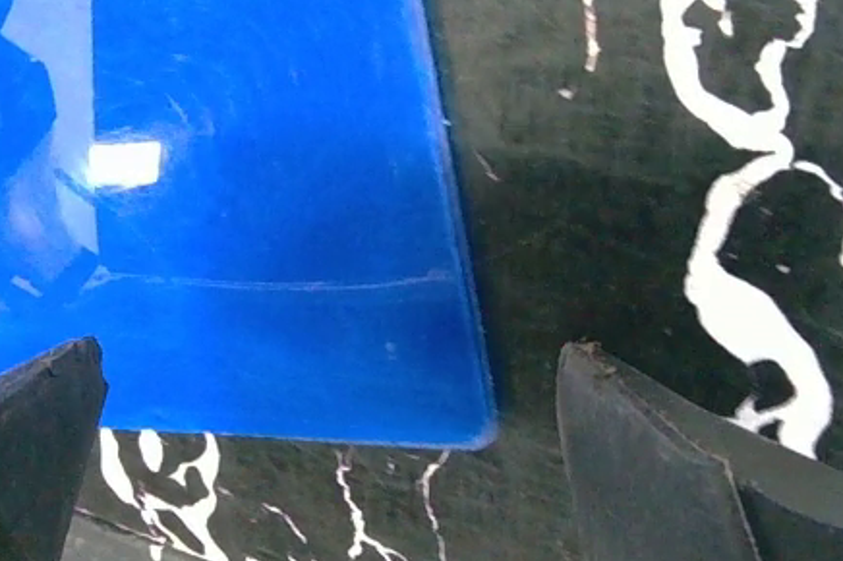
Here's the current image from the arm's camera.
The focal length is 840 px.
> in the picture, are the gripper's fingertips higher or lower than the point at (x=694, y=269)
lower
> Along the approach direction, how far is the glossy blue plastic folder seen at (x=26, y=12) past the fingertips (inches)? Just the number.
2.6
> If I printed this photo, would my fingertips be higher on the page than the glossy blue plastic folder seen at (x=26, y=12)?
no
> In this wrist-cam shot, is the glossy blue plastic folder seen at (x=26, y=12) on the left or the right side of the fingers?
left
